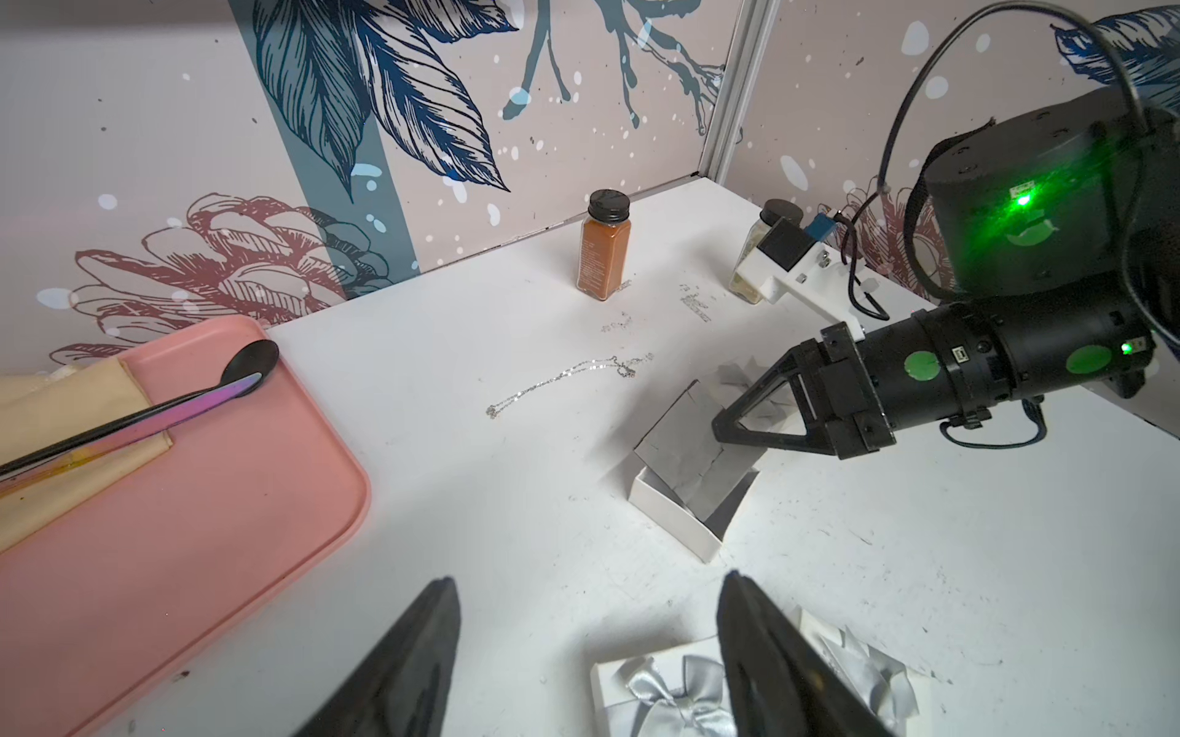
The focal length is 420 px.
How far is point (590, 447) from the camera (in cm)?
35.4
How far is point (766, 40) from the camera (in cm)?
64.1
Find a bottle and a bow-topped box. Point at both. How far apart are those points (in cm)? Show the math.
Bottle: pixel (608, 226), depth ≈ 42.3 cm
Bow-topped box: pixel (661, 694), depth ≈ 21.1 cm
Offset across the image ≈ 28.8 cm
Depth offset = 42.3 - 21.1 = 21.2 cm
Total distance = √(offset across the image² + depth offset²) = √(28.8² + 21.2²) = 35.8 cm
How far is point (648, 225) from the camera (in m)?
0.611
